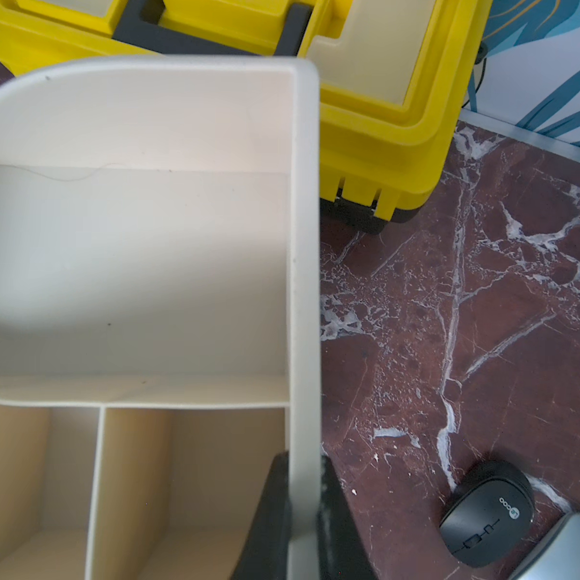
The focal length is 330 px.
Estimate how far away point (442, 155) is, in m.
0.22
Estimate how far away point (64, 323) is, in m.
0.15
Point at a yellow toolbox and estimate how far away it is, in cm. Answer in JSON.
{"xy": [383, 141], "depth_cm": 20.2}
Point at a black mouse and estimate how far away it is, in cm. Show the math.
Location: (489, 508)
Edge pixels: (450, 550), (524, 476)
Span in the image = √((524 - 450)² + (550 - 476)²) = 105 px
Real span ≈ 9.9 cm
Distance from the camera = focal length × real span / span in the image = 330 × 9.9 / 105 = 31.1 cm
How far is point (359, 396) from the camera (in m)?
0.35
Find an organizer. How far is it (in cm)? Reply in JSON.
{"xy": [125, 258], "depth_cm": 15.1}
